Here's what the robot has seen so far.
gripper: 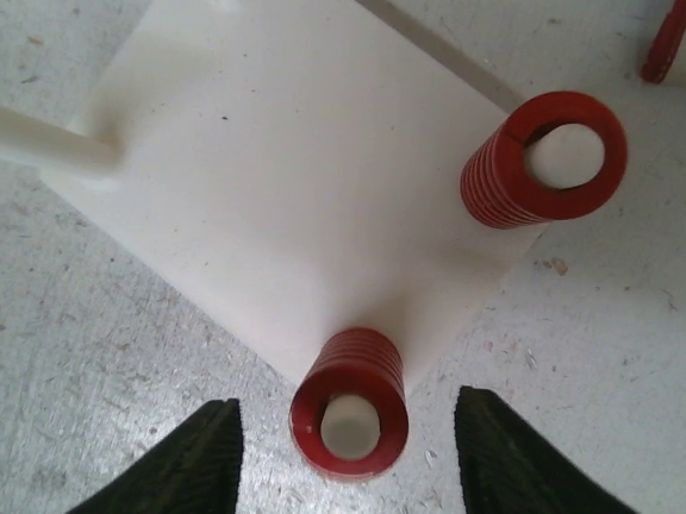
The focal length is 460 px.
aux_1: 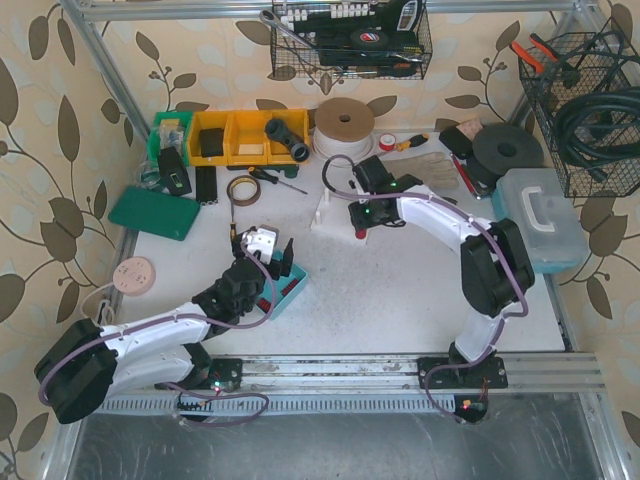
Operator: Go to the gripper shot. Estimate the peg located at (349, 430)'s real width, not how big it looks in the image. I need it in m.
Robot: Approx. 0.013 m
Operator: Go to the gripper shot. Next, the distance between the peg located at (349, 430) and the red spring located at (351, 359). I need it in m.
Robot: Approx. 0.017 m
